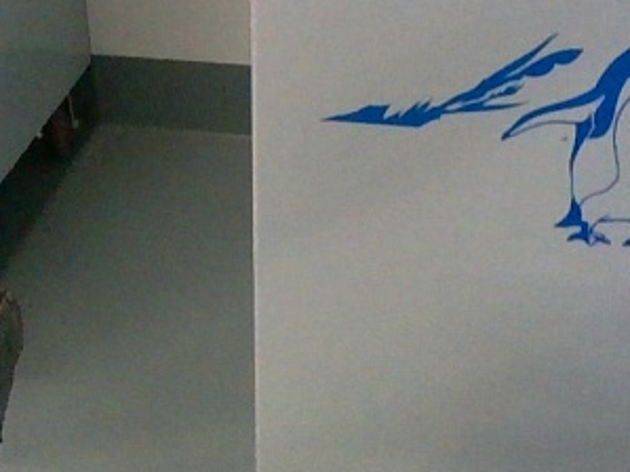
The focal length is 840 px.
[INFO] the spot at (519, 112) camera depth: 37.1 centimeters
[INFO] extra camera distance the spot at (525, 338) compared to the spot at (435, 66): 8.2 centimeters
[INFO] the spot at (559, 249) camera depth: 41.0 centimeters
[INFO] the spot at (462, 298) distance to camera: 44.0 centimeters
[INFO] farther target (the spot at (449, 355), the spot at (603, 47)): the spot at (449, 355)
